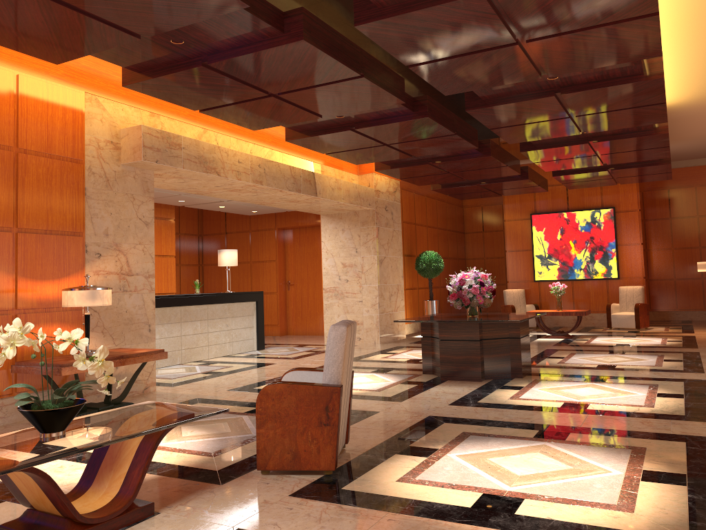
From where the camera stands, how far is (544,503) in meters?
3.33

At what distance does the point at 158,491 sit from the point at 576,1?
4470mm

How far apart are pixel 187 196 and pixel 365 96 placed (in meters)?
5.56

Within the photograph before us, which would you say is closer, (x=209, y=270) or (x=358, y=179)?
(x=358, y=179)

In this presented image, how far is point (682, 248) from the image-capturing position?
52.3 ft

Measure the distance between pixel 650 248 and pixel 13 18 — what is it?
15.8 metres

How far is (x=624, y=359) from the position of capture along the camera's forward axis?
29.1 feet

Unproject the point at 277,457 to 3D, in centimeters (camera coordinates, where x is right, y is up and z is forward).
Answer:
(-49, -140, 395)

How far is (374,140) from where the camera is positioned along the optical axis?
8.84 m

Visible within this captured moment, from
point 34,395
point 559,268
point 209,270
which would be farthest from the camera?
point 209,270

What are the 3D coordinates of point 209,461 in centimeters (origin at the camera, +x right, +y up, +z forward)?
(-103, -157, 436)

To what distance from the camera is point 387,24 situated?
16.0ft

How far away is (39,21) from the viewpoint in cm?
462

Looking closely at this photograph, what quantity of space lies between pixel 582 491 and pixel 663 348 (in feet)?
25.1

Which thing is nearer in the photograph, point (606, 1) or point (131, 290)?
point (606, 1)

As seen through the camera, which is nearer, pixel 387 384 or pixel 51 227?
pixel 51 227

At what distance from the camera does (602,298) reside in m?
14.8

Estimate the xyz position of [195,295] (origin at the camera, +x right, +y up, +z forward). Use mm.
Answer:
(-2680, -926, 10393)

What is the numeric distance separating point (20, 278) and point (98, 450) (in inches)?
124

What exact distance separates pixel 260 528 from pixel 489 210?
53.0 ft

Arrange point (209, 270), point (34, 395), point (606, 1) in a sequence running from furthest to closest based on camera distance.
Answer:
1. point (209, 270)
2. point (34, 395)
3. point (606, 1)

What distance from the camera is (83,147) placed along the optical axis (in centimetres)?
676

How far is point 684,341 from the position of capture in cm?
1091
